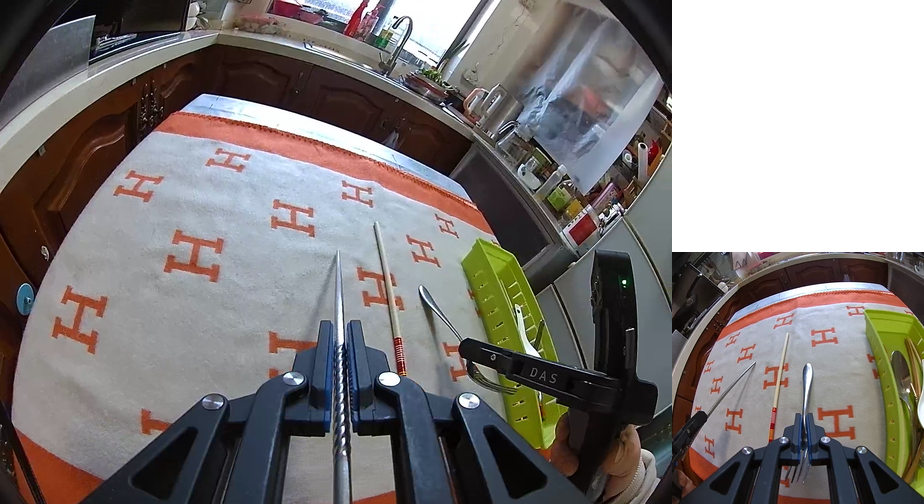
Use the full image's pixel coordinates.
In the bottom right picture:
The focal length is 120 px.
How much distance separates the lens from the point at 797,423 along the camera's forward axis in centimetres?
9.8

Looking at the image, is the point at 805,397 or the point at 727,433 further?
the point at 727,433

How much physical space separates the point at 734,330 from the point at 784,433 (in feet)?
1.264

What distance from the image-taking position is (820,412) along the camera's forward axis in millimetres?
147

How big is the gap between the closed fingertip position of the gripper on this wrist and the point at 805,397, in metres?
0.031

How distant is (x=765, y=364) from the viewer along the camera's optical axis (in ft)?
0.702

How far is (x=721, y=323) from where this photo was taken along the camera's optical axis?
1.660ft

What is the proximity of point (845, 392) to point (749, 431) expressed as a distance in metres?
0.156

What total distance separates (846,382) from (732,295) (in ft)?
2.796

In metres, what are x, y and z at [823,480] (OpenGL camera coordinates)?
(0.031, -0.126, -0.103)

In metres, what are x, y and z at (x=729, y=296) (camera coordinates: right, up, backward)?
(-0.431, 0.512, -0.515)

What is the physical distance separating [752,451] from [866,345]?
0.207 m

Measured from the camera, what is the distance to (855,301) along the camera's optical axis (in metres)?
0.234

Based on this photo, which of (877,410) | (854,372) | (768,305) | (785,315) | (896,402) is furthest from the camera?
(768,305)

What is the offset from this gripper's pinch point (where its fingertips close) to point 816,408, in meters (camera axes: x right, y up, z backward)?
(0.017, 0.005, -0.024)

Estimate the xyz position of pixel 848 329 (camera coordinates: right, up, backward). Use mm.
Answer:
(93, 93, -195)

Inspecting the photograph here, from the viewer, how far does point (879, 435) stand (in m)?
0.108

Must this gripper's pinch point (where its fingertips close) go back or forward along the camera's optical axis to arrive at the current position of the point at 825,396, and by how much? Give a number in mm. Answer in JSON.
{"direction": "forward", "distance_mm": 28}

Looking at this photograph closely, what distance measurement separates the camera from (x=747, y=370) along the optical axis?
220 millimetres

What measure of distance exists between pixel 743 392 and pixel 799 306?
0.253 m

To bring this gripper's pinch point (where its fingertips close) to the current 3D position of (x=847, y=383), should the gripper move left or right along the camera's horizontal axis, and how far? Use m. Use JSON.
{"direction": "right", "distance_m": 0.061}

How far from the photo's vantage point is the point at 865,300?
228 millimetres

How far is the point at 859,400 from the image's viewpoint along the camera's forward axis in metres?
0.137

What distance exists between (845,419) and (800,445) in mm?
83

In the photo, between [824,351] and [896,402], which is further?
[824,351]

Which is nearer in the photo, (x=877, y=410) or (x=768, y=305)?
(x=877, y=410)

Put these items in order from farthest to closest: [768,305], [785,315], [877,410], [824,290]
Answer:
[768,305]
[824,290]
[785,315]
[877,410]
